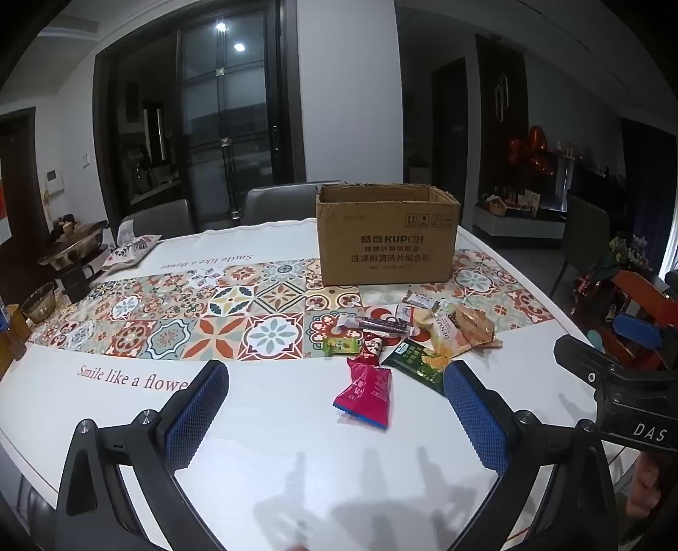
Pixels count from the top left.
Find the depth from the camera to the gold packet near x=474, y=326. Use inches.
11.3 inches
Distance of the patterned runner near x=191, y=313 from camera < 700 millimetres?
Yes
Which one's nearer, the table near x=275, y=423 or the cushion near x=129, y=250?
The table
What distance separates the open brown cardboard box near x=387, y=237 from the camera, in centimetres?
40.1 centimetres
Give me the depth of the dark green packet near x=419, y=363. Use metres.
0.284 metres
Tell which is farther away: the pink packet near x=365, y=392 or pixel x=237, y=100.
Pixel x=237, y=100
